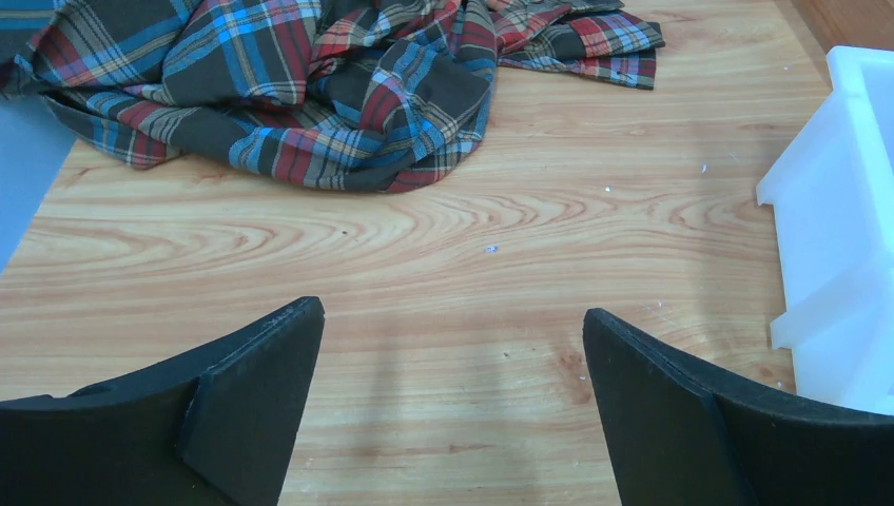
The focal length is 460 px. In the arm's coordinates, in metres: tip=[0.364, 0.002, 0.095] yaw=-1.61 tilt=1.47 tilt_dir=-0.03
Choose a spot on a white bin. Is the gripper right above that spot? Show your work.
White bin: at (827, 185)
Going straight down, the gripper lands at: (464, 392)
Gap right in the picture ≈ 0.170 m
Gap up in the picture ≈ 0.081 m
Picture right, in the arm's axes = (cos(yaw), sin(yaw)) = (cos(-1.61), sin(-1.61)) = (-0.039, -0.999)
Picture up, in the arm's axes = (-sin(yaw), cos(yaw)) = (0.999, -0.039)
Move = gap right * picture right + gap up * picture up = 0.170 * (-0.039, -0.999) + 0.081 * (0.999, -0.039) = (0.074, -0.173) m
New position = tip + move = (0.364, 0.002) + (0.074, -0.173) = (0.438, -0.171) m
Distance to move = sqrt(0.074^2 + (-0.173)^2) = 0.188 m
Lined up (within 0.02 m)? 0.188 >= 0.02, so no
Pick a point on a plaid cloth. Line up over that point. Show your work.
Plaid cloth: at (324, 94)
Going straight down, the gripper lands at: (464, 392)
Gap right in the picture ≈ -0.092 m
Gap up in the picture ≈ 0.188 m
Picture right, in the arm's axes = (cos(yaw), sin(yaw)) = (cos(-1.61), sin(-1.61)) = (-0.039, -0.999)
Picture up, in the arm's axes = (-sin(yaw), cos(yaw)) = (0.999, -0.039)
Move = gap right * picture right + gap up * picture up = -0.092 * (-0.039, -0.999) + 0.188 * (0.999, -0.039) = (0.191, 0.085) m
New position = tip + move = (0.364, 0.002) + (0.191, 0.085) = (0.555, 0.087) m
Distance to move = sqrt(0.191^2 + 0.085^2) = 0.209 m
Lined up before the move (within 0.02 m)? 0.209 >= 0.02, so no
